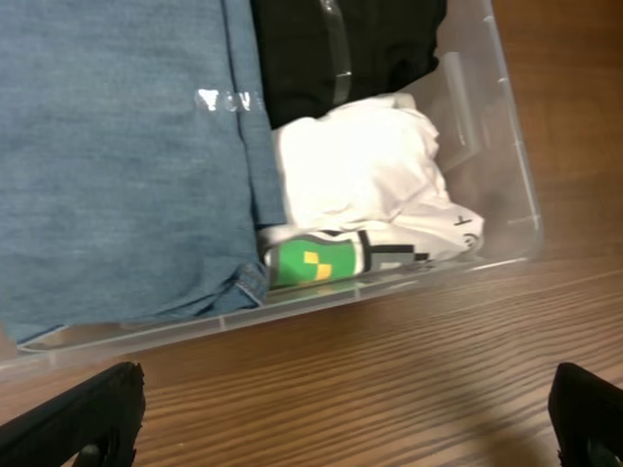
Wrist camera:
Determine the vertical component, in the gripper camera image, of the black garment seen at (391, 26)'s offset from the gripper's pointing line. Answer: Go 7.4 cm up.
How far left/right must the TCP travel to sit in line with the blue garment seen at (122, 193)? Answer: I'd say 12.9 cm left.
What 3D move, in the hand's own frame, puts the fingertips on the container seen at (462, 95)? Answer: 9.2 cm right, 2.3 cm up and 29.0 cm forward from the fingertips.
